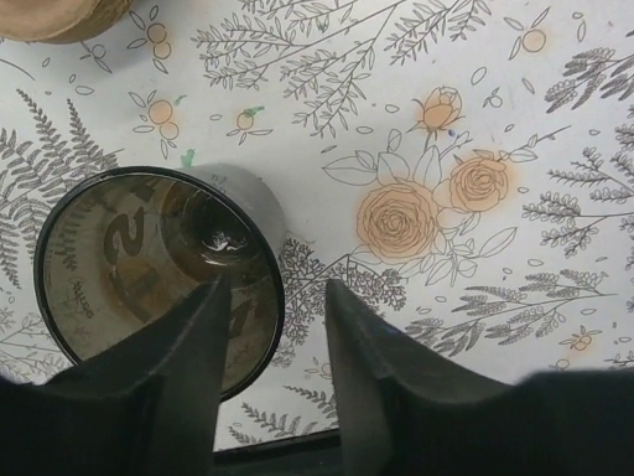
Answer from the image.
Can you tell how far the black cup seen at column 129, row 264 is from the camera, in inches? Tell me briefly. -> About 8.2 in from the camera.
For this image, determine the depth of the worktop seen at column 514, row 117. [inches] Tell me briefly. -> I'd estimate 8.8 in.
Give me the depth of point column 362, row 288. [inches] Tell me briefly. -> I'd estimate 10.0 in.
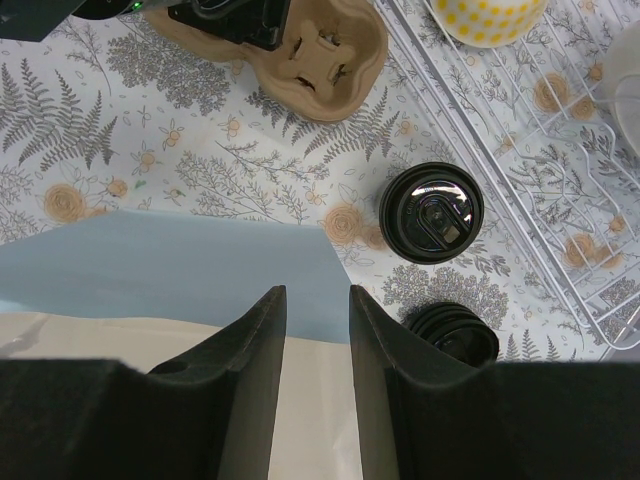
Can you tell how far the yellow dotted cup seen at column 487, row 15 is from the camera, in inches? Tell me briefly. -> About 13.7 in from the camera.
For this image, determine the depth of point column 60, row 69. [inches] Tell me briefly. -> I'd estimate 14.9 in.
Give me the depth of the black lidded takeout coffee cup seen at column 431, row 212. [inches] Tell me briefly. -> I'd estimate 12.9 in.
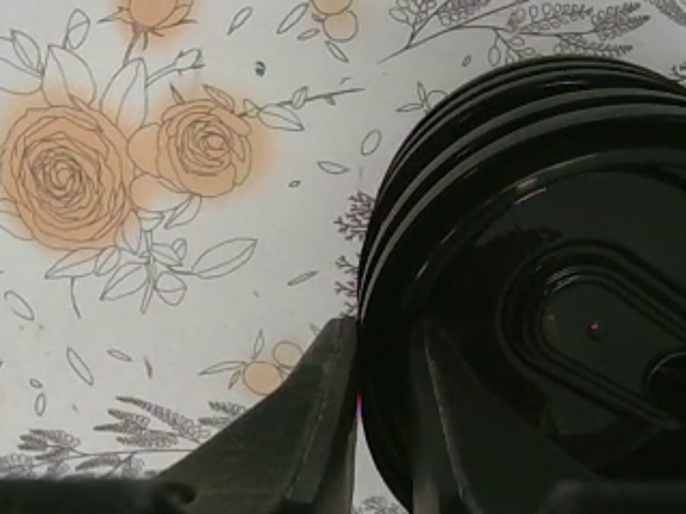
Can you tell how far the top lid seen at column 629, row 246 is from the camera, in inches? Tell me briefly. -> About 5.7 in from the camera.
For this image, determine the depth of point column 368, row 102. [inches] Tell me briefly. -> I'd estimate 8.4 in.
Give me the depth of point column 226, row 448. [inches] Tell me briefly. -> I'd estimate 3.6 in.
